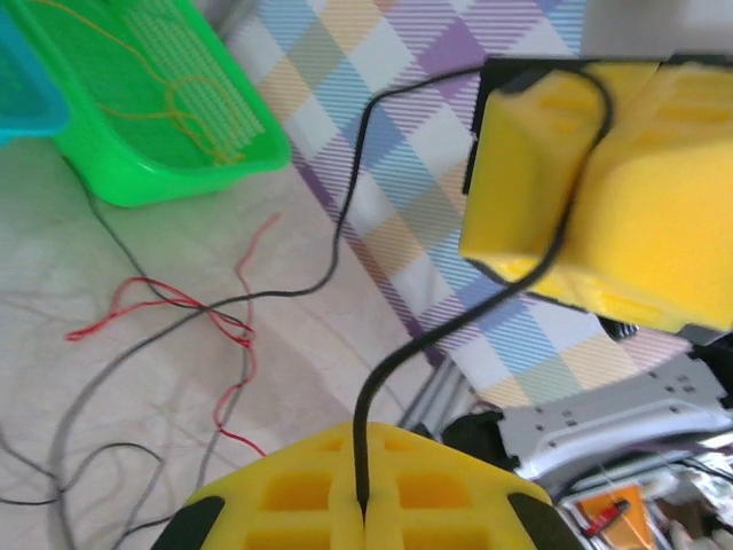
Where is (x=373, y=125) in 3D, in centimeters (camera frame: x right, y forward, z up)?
(2.4, 77.2, 25.9)

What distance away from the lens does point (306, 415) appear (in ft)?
1.584

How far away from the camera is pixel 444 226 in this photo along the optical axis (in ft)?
2.506

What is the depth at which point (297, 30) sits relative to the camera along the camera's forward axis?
78.6 centimetres

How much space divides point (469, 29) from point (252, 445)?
648 mm

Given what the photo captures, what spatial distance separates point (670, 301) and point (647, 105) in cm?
3.4

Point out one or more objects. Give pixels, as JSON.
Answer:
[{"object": "black cable", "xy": [458, 327]}]

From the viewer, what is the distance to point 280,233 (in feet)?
2.062

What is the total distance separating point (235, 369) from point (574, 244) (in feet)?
1.392

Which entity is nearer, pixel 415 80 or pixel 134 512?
pixel 134 512

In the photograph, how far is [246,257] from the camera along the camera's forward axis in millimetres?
548

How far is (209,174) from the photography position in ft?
1.379

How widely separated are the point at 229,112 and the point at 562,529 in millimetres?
609

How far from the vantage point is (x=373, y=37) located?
28.99 inches

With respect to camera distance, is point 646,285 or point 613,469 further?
point 613,469

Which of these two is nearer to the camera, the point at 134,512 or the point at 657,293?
the point at 657,293

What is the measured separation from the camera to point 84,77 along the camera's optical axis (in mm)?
497

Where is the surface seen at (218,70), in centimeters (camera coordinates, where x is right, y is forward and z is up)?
(-18.2, 57.3, 26.4)
